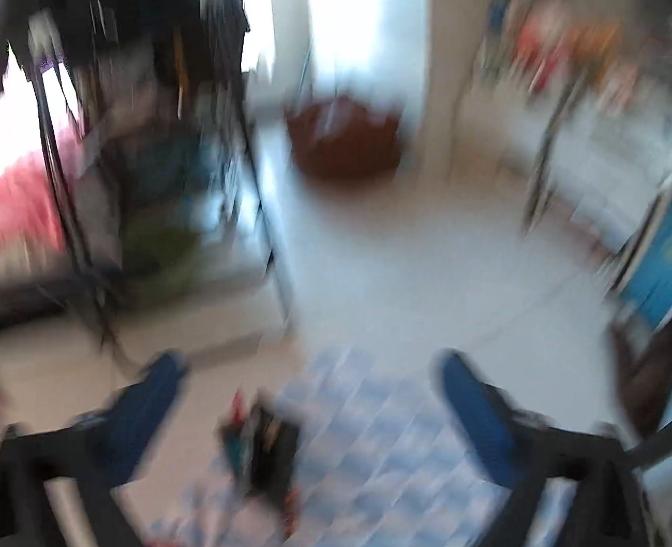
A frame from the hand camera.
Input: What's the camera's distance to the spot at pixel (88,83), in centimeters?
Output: 49.2 centimeters
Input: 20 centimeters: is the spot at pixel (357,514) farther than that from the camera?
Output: yes
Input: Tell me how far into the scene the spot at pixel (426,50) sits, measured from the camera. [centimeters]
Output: 90.4 centimeters
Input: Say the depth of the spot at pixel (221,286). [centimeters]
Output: 79.4 centimeters
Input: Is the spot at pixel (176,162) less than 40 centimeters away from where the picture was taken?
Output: no
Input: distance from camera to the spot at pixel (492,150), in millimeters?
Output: 1028 millimeters
